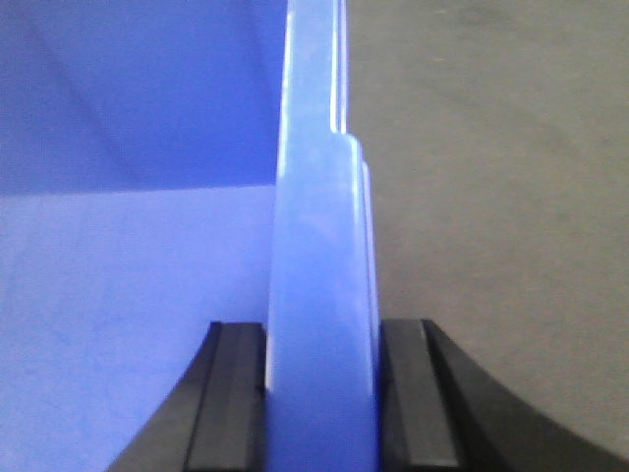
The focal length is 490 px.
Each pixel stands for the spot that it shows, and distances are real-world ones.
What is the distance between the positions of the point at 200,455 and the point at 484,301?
41.9 centimetres

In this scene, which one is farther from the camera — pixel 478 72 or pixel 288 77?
pixel 478 72

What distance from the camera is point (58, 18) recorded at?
225 millimetres

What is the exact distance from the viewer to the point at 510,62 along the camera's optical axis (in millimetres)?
679

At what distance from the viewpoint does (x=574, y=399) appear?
15.34 inches

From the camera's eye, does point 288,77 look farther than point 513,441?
Yes

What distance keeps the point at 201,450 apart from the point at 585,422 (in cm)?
40.0

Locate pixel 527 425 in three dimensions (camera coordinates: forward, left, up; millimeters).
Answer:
(70, -31, -29)

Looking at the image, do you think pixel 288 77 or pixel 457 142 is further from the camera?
pixel 457 142

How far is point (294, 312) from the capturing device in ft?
0.305

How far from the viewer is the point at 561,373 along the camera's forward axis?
1.318ft

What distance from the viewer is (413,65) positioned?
0.688m

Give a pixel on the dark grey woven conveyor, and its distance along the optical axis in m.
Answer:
(491,197), 0.531 m

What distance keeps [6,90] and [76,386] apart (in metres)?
0.161

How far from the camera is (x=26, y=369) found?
279 mm

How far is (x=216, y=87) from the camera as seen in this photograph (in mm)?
253

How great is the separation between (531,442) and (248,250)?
0.252 metres

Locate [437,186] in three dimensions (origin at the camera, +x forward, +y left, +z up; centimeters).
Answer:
(54.6, -13.9, 3.9)
